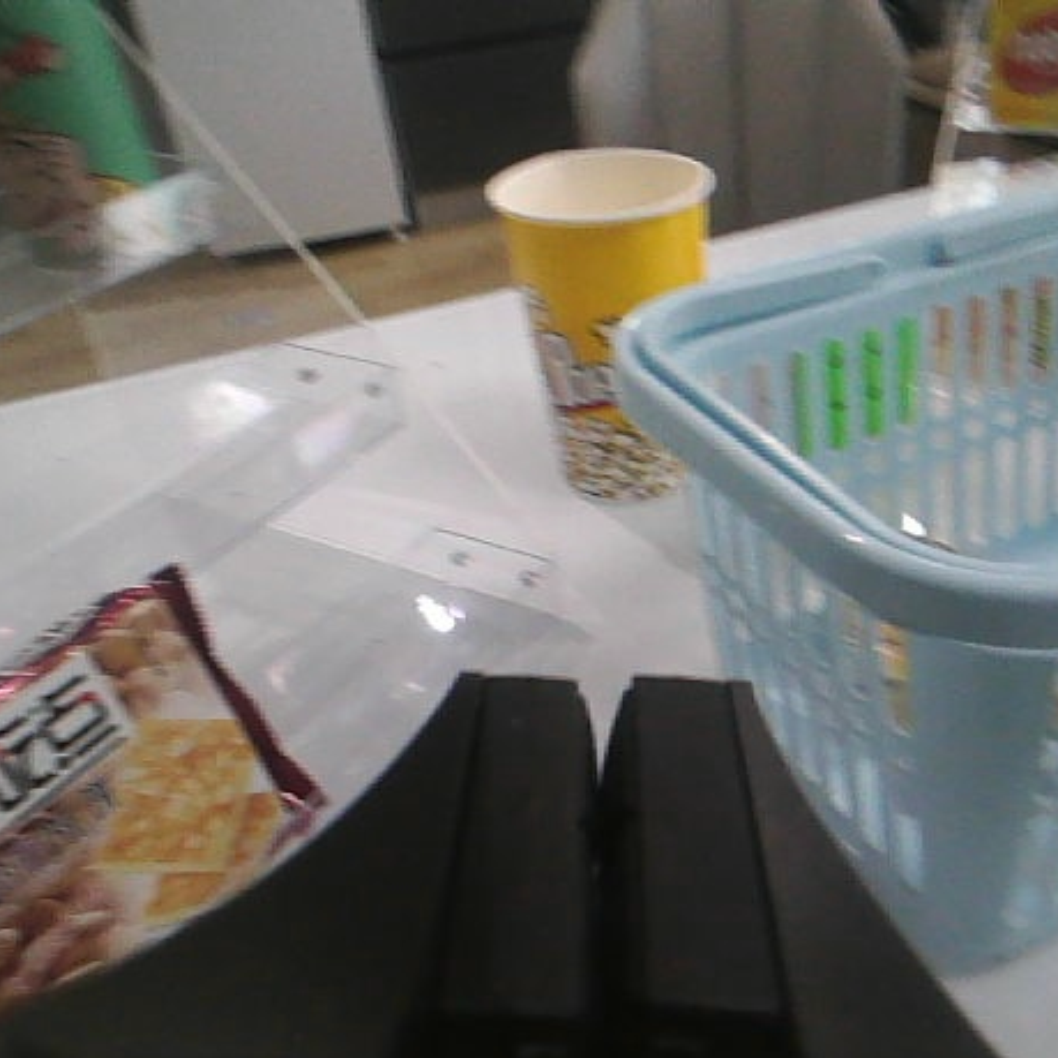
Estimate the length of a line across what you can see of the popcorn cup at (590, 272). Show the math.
Physical size ≈ 19.7 cm
Endpoints: (569, 482), (604, 147)
Size in the image = √((604 − 569)² + (482 − 147)²) = 337 px
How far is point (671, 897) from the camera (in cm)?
7.9
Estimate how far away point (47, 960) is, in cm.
37.3
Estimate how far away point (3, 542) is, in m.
0.700
